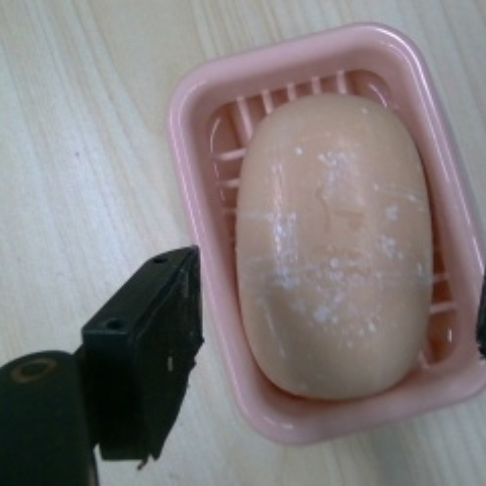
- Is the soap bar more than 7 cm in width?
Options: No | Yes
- No
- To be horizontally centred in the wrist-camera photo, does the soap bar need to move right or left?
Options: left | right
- left
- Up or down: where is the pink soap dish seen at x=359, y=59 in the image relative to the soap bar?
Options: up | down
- up
